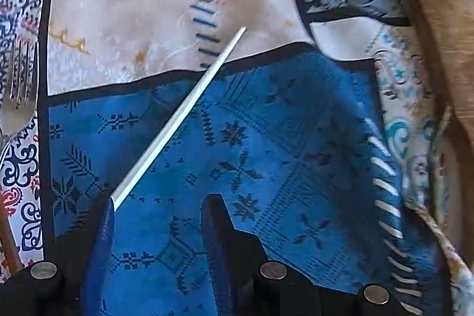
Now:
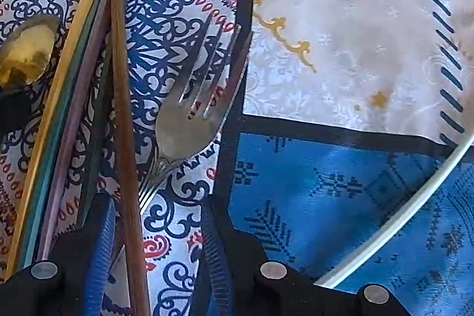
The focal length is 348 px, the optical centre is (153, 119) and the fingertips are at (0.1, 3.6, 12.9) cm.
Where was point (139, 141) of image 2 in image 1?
out of view
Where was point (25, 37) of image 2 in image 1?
out of view
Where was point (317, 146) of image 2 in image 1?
[98, 100]
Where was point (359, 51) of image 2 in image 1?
[123, 31]
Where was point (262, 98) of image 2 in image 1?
[57, 82]
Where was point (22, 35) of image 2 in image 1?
out of view
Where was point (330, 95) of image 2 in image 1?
[102, 65]
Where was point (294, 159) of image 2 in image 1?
[83, 113]
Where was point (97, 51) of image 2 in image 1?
out of view
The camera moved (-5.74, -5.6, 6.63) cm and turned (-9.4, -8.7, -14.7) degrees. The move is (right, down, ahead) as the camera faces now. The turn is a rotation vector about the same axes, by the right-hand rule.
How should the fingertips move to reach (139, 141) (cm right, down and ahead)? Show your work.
Same point in image 1: out of view, so can't triangulate
Estimated depth ≈ 14.0 cm
Right of the camera = (x - centre x) × depth / focal length = (139 - 153) × 14.0 / 348 = -0.6 cm
Down from the camera = (y - centre y) × depth / focal length = (141 - 119) × 14.0 / 348 = 0.9 cm
Offset = (right, down, depth) - fingertips = (-0.6, 0.9, 14.0) - (0.1, 3.6, 12.9) = (-0.7, -2.7, 1.1) cm
Between the fingers? no
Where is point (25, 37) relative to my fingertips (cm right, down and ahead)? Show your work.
Same point in image 1: out of view, so can't triangulate
Estimated depth ≈ 15.6 cm
Right of the camera ≈ -6.2 cm
Down from the camera ≈ -4.0 cm
Offset = (right, down, depth) - fingertips = (-6.2, -4.0, 15.6) - (0.1, 3.6, 12.9) = (-6.3, -7.6, 2.7) cm
Between the fingers? no
